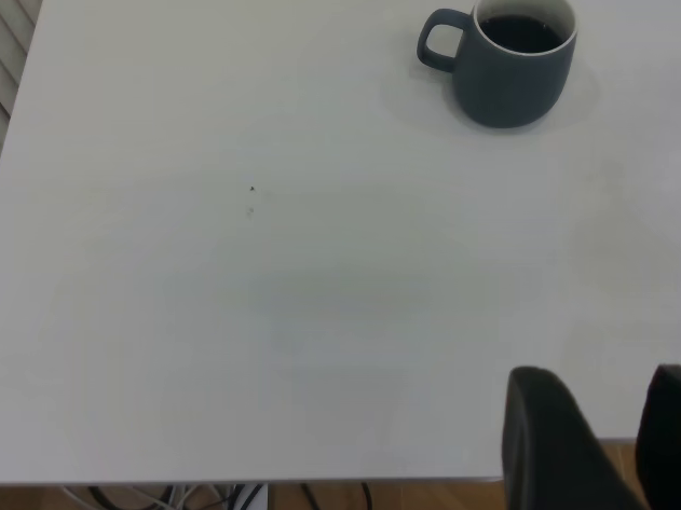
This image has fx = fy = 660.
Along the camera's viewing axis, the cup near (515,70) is 50.9 cm out.
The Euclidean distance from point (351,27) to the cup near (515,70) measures 18.8 cm.
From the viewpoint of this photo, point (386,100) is 58.9 cm away.
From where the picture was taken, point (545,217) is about 53.0 cm away.
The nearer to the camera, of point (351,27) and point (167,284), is point (167,284).
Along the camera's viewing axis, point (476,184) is 54.6 cm out.
